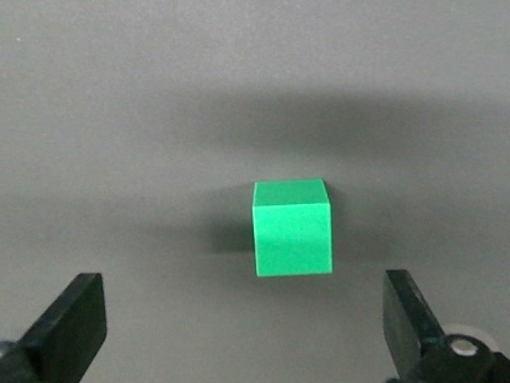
Query: Give me the width of the green cube at (293, 208), please. I need it in cm.
Result: 3.4 centimeters.
